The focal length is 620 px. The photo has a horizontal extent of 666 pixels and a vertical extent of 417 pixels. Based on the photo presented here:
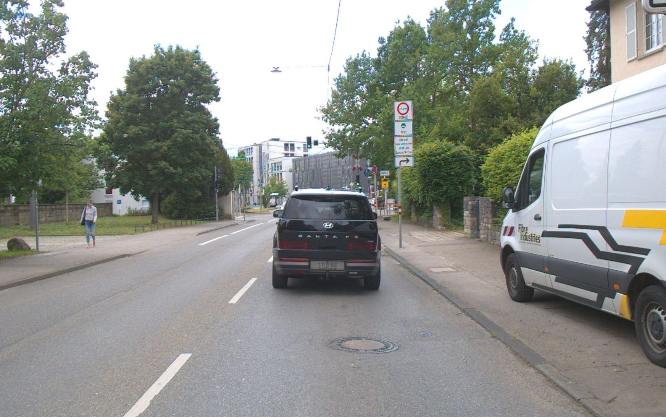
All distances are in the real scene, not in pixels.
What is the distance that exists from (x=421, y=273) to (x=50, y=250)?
15439 mm

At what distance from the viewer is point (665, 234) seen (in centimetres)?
535

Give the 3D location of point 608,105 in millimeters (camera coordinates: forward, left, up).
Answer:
(6435, -2877, 1023)

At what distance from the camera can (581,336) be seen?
671cm

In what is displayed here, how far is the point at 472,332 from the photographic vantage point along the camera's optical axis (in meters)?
7.30

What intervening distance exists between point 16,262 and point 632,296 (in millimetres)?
16247

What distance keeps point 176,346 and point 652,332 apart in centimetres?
461

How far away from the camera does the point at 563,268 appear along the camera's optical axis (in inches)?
289

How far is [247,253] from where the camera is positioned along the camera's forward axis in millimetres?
17473

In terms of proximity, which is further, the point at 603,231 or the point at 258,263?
the point at 258,263

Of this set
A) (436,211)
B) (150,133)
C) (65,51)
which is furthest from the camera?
(150,133)

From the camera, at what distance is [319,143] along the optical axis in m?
49.4

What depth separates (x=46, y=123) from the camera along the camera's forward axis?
16.5 meters

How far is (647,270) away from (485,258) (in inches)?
363

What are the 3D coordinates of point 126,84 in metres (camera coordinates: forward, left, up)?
(42.85, 14.44, 8.26)

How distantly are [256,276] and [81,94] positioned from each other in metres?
8.49

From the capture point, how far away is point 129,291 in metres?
10.8

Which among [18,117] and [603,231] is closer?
[603,231]

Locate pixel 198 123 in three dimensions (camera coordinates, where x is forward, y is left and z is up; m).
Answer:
(43.21, 9.45, 5.69)

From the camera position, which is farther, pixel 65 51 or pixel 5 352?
pixel 65 51

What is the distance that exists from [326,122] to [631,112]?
3905 centimetres

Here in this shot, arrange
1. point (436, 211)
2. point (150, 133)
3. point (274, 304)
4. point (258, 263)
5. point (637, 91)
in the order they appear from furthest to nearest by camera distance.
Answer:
point (150, 133) > point (436, 211) > point (258, 263) > point (274, 304) > point (637, 91)

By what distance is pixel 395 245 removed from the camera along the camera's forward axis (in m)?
20.0
